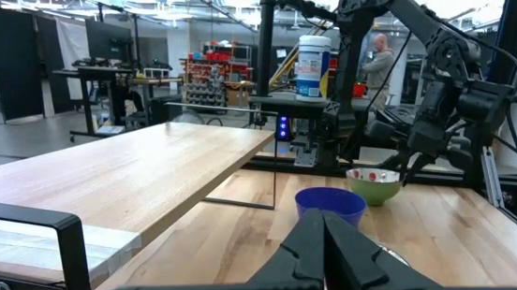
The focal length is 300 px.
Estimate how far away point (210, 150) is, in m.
0.36
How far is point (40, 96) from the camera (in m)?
3.87
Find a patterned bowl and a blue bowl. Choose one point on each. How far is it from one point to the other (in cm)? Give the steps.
Patterned bowl: at (375, 183), depth ≈ 59.6 cm
Blue bowl: at (331, 199), depth ≈ 55.9 cm
Difference across the image ≈ 9.5 cm
Depth difference = 59.6 - 55.9 = 3.7 cm
Straight-line distance = sqrt(difference across the image^2 + depth difference^2) = sqrt(9.5^2 + 3.7^2) = 10.2 cm
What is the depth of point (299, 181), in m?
0.75
